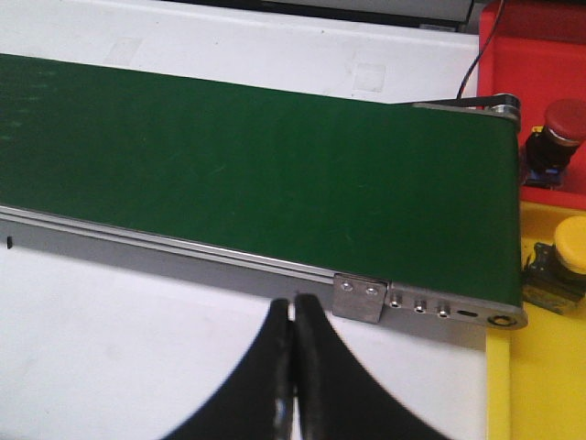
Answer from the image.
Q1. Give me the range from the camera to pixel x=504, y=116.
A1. 338 mm

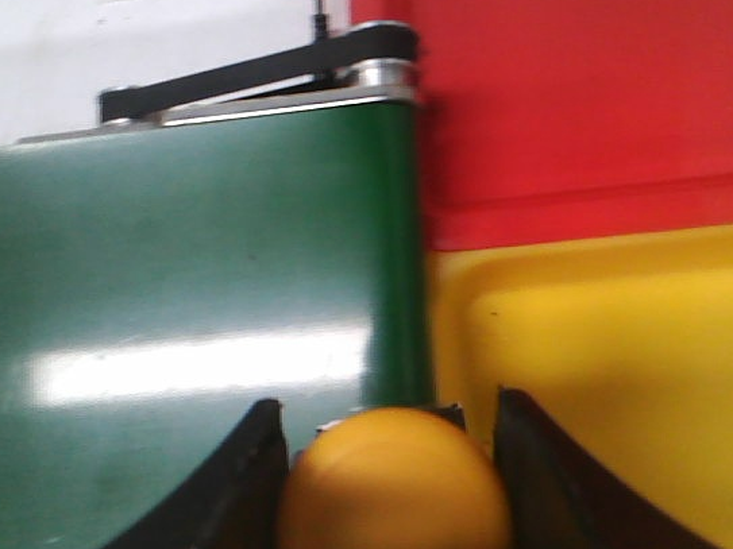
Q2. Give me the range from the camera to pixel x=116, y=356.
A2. 204 mm

